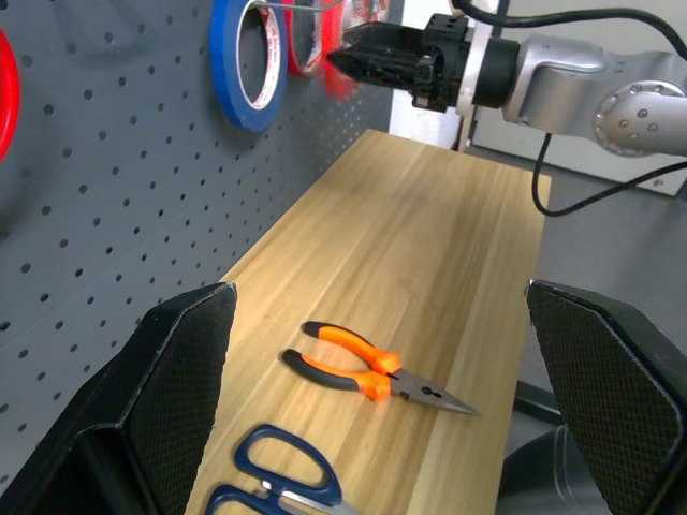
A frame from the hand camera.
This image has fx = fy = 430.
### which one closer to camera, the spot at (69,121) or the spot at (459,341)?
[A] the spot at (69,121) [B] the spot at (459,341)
[A] the spot at (69,121)

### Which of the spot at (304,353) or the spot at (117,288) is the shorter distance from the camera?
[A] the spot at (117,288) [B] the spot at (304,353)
[A] the spot at (117,288)

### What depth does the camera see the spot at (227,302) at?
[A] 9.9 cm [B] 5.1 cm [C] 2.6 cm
[A] 9.9 cm

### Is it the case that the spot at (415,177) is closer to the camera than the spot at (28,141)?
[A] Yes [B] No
[B] No

